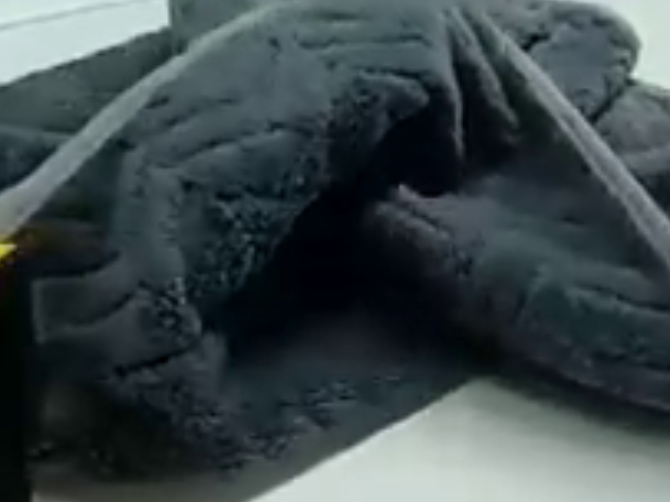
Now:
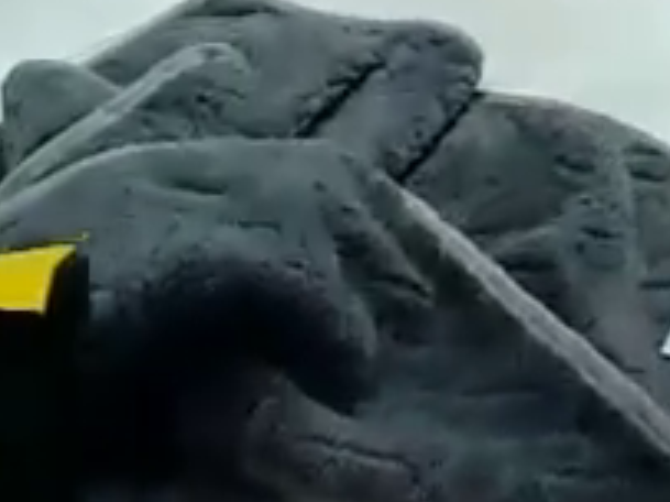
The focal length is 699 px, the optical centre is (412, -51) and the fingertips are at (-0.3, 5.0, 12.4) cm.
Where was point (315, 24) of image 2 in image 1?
out of view
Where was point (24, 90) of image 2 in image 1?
out of view
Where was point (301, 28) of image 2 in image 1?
out of view
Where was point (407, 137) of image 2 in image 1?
[571, 105]
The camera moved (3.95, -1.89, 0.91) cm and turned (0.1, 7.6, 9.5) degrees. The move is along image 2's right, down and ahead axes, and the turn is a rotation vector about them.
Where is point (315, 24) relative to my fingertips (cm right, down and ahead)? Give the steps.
Same point in image 1: out of view, so can't triangulate
Depth ≈ 35.7 cm
Right of the camera = (x - centre x) * depth / focal length = (315 - 412) * 35.7 / 699 = -5.0 cm
Down from the camera = (y - centre y) * depth / focal length = (24 - (-51)) * 35.7 / 699 = 3.8 cm
Offset = (right, down, depth) - fingertips = (-5.0, 3.8, 35.7) - (-0.3, 5.0, 12.4) = (-4.7, -1.2, 23.3) cm
If I closed now, would that point be between the fingertips? no
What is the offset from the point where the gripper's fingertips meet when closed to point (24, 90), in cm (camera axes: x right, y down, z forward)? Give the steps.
Same point in image 1: out of view, so can't triangulate
Depth ≈ 24.1 cm
Right of the camera ≈ -15.3 cm
Down from the camera ≈ 5.6 cm
Offset = (right, down, depth) - fingertips = (-15.3, 5.6, 24.1) - (-0.3, 5.0, 12.4) = (-15.0, 0.6, 11.7) cm
If I closed now, would that point be between the fingertips? no
